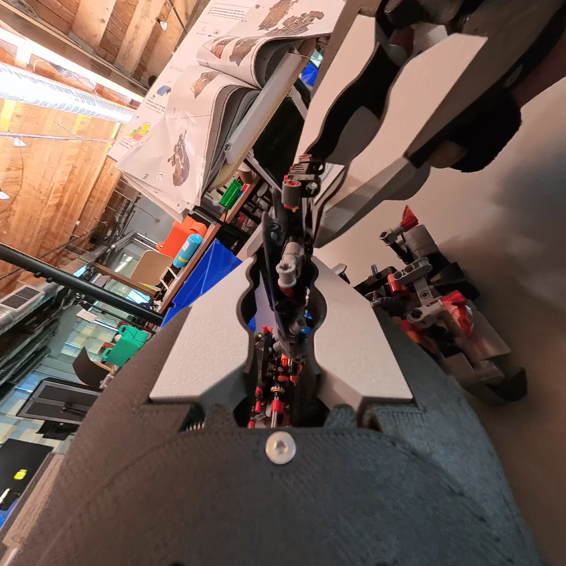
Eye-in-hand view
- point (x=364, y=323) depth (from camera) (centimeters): 8.5
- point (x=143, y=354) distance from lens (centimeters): 7.4
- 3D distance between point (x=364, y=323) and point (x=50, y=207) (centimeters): 688.1
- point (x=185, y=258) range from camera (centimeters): 219.3
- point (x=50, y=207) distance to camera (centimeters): 481.8
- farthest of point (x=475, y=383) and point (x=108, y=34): point (x=108, y=34)
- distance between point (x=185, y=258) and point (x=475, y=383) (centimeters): 232.5
